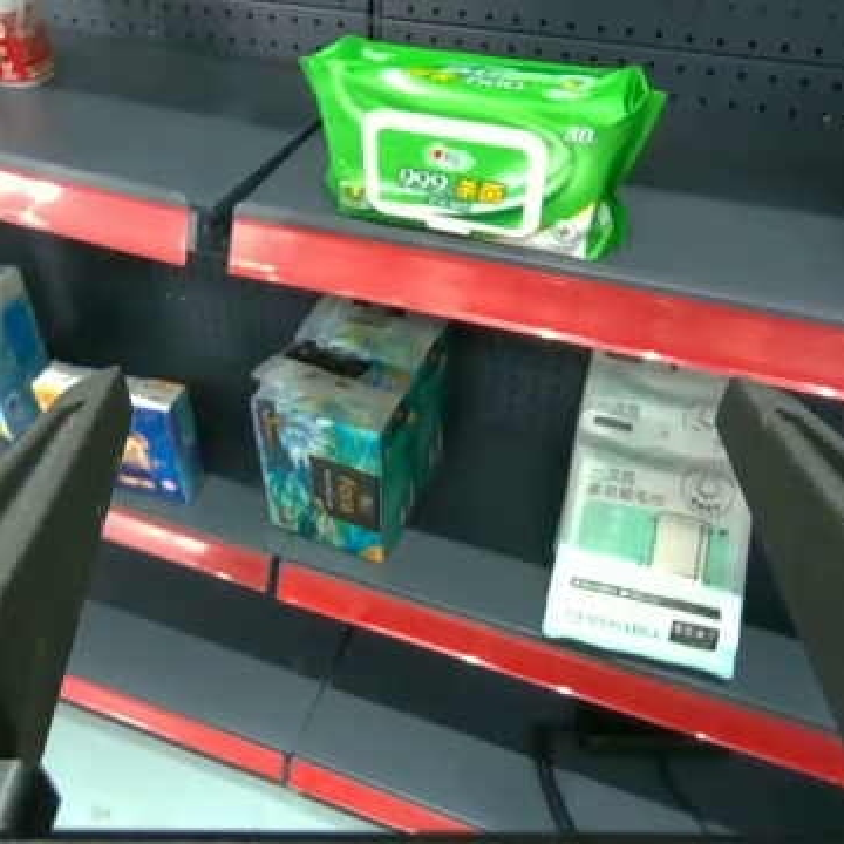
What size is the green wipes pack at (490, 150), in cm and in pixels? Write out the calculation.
Real size ≈ 19.0 cm
Edge pixels: (322, 133), (632, 165)
Size in the image = √((632 − 322)² + (165 − 133)²) = 312 px
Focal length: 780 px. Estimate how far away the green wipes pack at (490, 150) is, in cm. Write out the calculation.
Distance from the camera = focal length × real size ÷ size in the image = 780 × 19.0 ÷ 312 = 47.5 cm
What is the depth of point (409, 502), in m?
0.811
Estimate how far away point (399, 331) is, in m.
0.760
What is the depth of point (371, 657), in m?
1.083
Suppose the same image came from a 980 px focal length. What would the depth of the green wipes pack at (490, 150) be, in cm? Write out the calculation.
Distance from the camera = focal length × real size ÷ size in the image = 980 × 19.0 ÷ 312 = 59.7 cm
